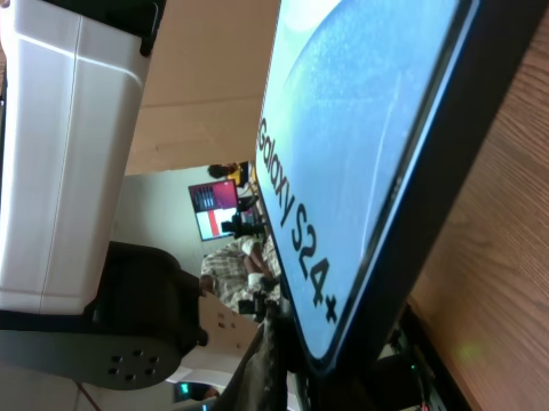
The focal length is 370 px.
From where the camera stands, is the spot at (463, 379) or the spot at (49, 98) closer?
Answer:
the spot at (49, 98)
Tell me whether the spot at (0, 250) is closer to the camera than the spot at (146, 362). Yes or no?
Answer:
yes
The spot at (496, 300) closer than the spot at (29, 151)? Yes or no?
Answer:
no
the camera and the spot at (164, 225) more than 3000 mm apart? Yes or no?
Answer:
yes
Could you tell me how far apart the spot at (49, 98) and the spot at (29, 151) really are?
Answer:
30 mm
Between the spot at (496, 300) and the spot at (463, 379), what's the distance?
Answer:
127 mm
